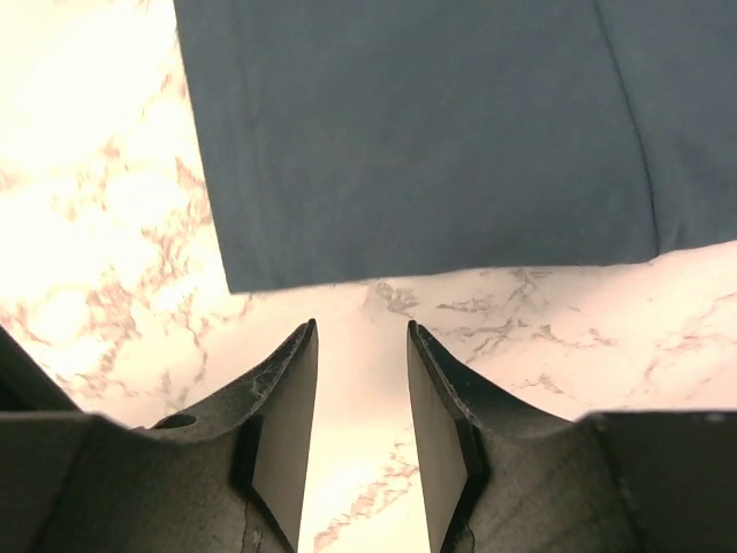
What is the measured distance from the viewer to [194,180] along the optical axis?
0.19m

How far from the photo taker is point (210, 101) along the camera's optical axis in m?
0.18

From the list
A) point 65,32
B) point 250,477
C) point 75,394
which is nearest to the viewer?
point 250,477

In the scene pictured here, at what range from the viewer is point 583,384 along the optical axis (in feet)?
0.74

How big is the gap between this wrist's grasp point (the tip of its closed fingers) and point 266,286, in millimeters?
69

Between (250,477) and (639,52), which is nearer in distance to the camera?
(250,477)

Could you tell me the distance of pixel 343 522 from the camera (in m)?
0.25

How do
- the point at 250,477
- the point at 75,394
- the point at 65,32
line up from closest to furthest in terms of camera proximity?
1. the point at 250,477
2. the point at 65,32
3. the point at 75,394

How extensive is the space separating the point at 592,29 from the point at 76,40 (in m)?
0.20

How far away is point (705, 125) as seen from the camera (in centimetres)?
18.6

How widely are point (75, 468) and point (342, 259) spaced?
167 mm

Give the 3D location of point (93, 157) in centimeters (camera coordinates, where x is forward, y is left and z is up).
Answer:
(18.1, 11.1, 4.9)

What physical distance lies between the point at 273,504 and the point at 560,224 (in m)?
0.17

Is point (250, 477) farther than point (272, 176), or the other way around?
point (272, 176)

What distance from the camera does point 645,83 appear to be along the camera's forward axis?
18.0 cm

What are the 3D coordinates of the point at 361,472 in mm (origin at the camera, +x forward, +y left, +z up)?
(235, 3, -102)

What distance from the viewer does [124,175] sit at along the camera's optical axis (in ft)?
0.60

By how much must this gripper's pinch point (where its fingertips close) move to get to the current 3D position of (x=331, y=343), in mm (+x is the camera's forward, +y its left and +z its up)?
(62, 15, -10)

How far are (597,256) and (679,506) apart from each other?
0.19 meters

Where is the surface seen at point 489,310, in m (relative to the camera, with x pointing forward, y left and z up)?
(0.210, -0.058, -0.015)

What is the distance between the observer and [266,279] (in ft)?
0.66

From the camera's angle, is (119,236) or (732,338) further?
(732,338)

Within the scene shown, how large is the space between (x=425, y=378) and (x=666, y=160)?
0.16 metres

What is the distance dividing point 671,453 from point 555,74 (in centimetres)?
18.1

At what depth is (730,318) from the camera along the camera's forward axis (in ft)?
0.71

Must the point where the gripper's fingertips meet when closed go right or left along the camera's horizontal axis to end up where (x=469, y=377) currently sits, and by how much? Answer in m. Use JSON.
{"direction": "right", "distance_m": 0.025}

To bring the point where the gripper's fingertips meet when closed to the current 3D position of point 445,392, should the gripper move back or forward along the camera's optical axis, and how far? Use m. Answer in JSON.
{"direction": "back", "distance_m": 0.057}
